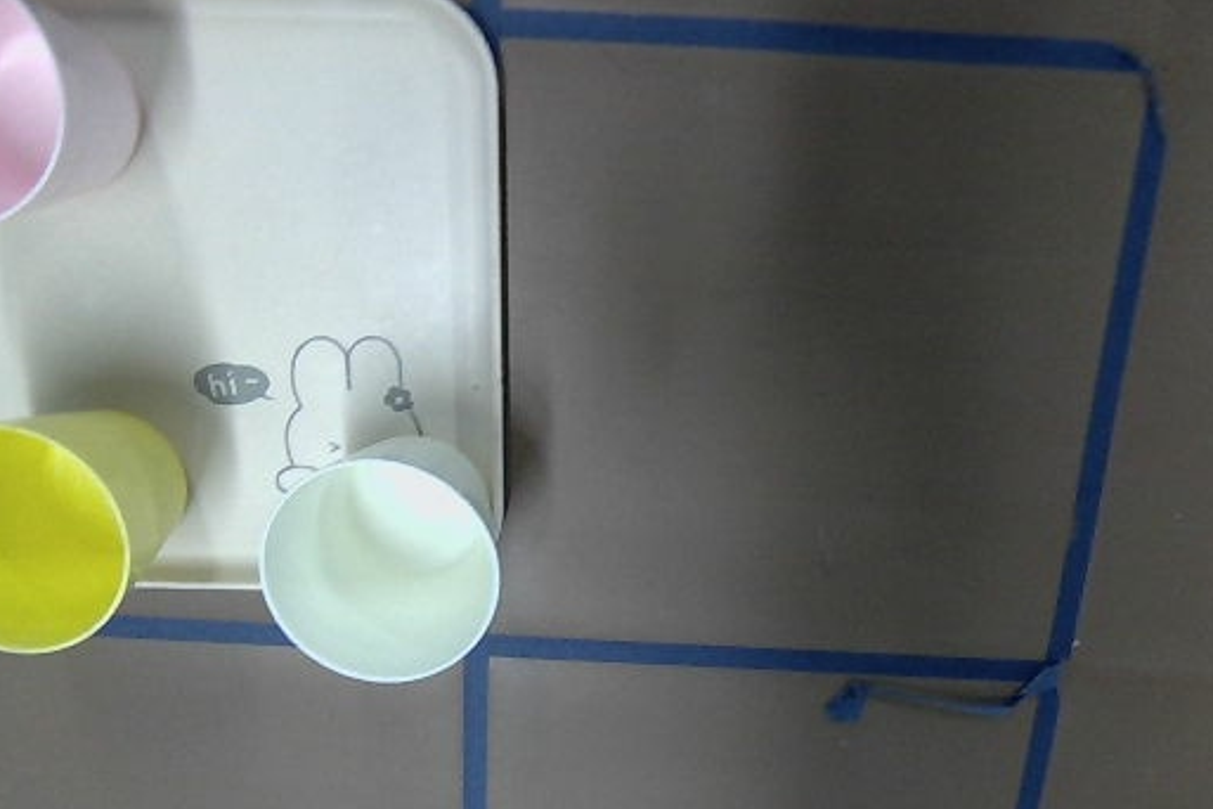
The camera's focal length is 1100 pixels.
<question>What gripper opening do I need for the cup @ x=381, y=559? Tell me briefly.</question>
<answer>7.8 cm wide.</answer>
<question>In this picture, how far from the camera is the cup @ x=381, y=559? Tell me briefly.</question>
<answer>Maybe 43.8 cm.</answer>
